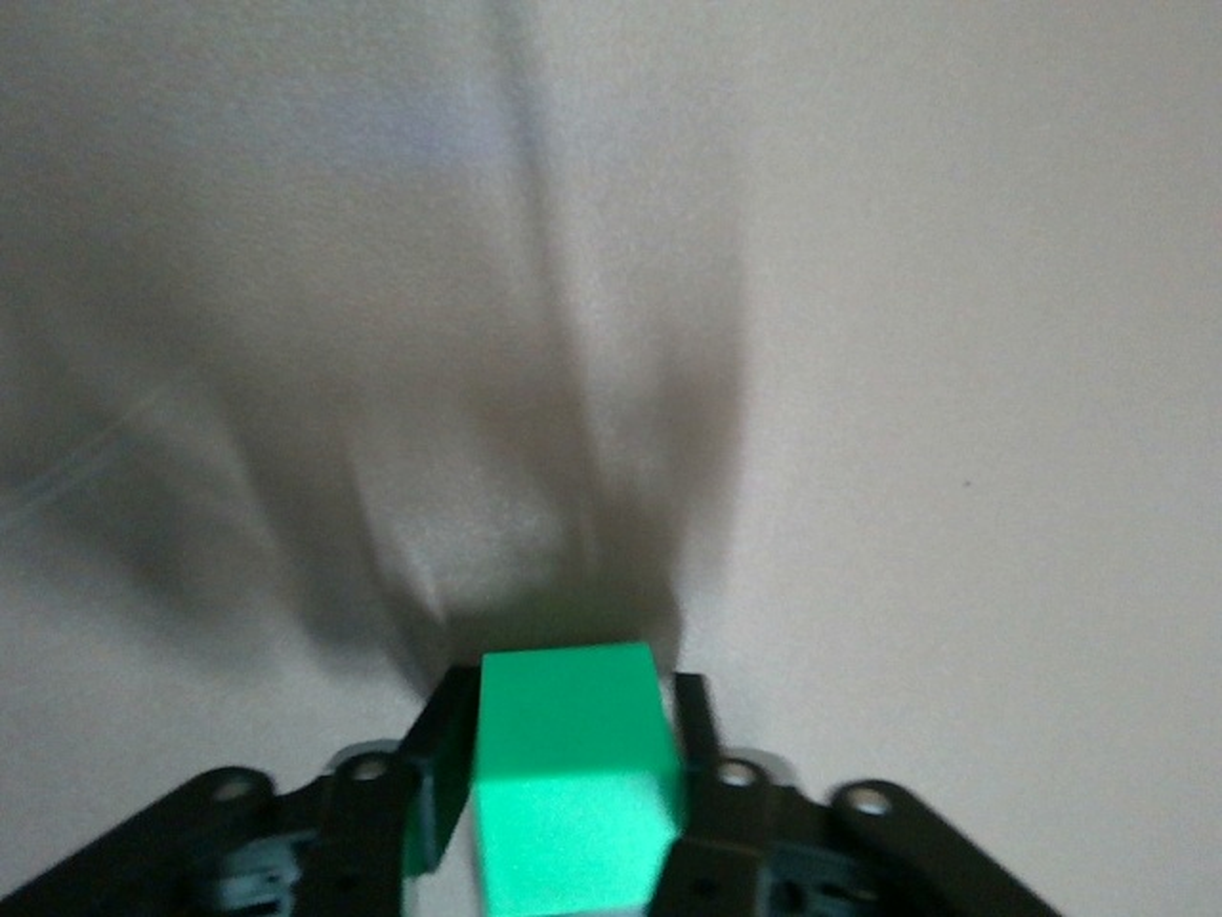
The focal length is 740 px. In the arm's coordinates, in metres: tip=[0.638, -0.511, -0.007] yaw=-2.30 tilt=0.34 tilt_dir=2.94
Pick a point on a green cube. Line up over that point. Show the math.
Green cube: pixel (577, 782)
Where the gripper would land: (565, 716)
Error right in the picture ≈ -0.003 m
Error up in the picture ≈ 0.028 m (measured in the arm's xy plane; from this camera angle, the point appears below the landing spot)
Picture right, in the arm's axes = (cos(yaw), sin(yaw)) = (cos(-2.30), sin(-2.30)) = (-0.666, -0.746)
Picture up, in the arm's axes = (-sin(yaw), cos(yaw)) = (0.746, -0.666)
Move = error right × picture right + error up × picture up = -0.003 × (-0.666, -0.746) + 0.028 × (0.746, -0.666) = (0.023, -0.016) m
Goal = tip + move = (0.638, -0.511) + (0.023, -0.016) = (0.661, -0.527) m
Distance to move = √(0.023² + (-0.016)²) = 0.028 m
Lined up already (within 0.02 m)? 0.028 ≥ 0.02, so no
